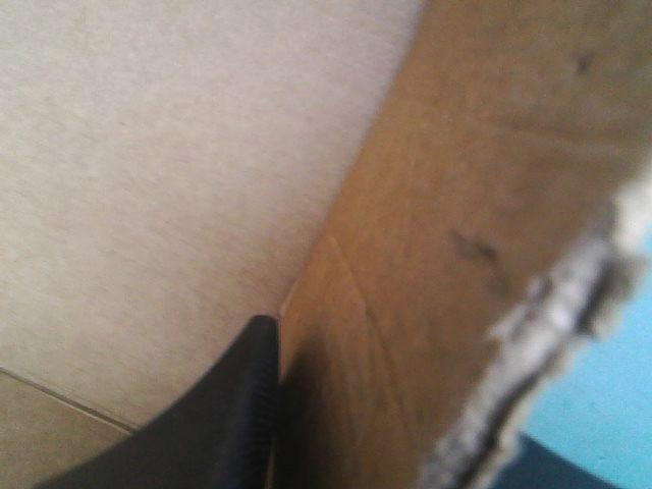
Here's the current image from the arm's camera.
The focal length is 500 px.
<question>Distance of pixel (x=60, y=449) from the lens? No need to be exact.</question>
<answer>Roughly 17 cm from the viewpoint.</answer>
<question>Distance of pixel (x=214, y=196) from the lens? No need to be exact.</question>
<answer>Roughly 16 cm from the viewpoint.</answer>
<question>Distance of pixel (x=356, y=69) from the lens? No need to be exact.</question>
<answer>Roughly 15 cm from the viewpoint.</answer>
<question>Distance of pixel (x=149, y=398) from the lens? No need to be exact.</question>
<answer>Roughly 17 cm from the viewpoint.</answer>
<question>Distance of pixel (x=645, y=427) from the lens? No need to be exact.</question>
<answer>Roughly 16 cm from the viewpoint.</answer>
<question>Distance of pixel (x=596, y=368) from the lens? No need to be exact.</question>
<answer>Roughly 15 cm from the viewpoint.</answer>
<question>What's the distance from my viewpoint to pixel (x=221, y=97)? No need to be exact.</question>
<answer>About 15 cm.</answer>
